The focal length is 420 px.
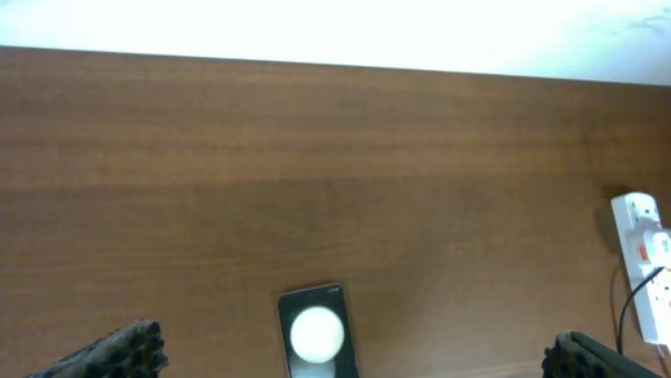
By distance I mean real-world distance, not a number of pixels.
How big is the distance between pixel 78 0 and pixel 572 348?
46.6 centimetres

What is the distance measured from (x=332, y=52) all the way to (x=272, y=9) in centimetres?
10.1

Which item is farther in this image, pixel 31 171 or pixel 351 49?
pixel 351 49

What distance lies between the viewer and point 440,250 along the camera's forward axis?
49.9cm

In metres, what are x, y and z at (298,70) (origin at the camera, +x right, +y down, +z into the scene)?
(-0.044, -0.143, 0.519)

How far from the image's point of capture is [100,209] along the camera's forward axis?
424 millimetres

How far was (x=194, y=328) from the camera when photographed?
1.355 feet

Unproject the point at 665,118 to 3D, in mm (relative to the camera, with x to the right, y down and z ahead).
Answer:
(554, -119, 666)

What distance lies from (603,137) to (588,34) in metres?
0.177

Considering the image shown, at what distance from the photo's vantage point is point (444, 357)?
463 mm

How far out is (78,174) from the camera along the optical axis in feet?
1.405

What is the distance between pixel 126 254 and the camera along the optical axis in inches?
16.43

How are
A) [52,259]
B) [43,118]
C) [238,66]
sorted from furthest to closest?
1. [238,66]
2. [43,118]
3. [52,259]

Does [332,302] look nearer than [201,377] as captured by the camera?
No

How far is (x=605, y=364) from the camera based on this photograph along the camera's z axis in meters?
0.075

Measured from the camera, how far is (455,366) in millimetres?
463

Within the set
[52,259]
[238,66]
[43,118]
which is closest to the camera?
[52,259]

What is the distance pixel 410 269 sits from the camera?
0.482 meters

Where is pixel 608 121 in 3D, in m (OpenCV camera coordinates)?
(0.428, -0.107, 0.630)

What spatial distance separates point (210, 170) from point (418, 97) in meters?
0.278

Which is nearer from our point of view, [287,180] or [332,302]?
[332,302]

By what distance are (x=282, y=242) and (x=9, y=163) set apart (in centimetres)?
26.7

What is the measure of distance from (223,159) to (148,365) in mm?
389
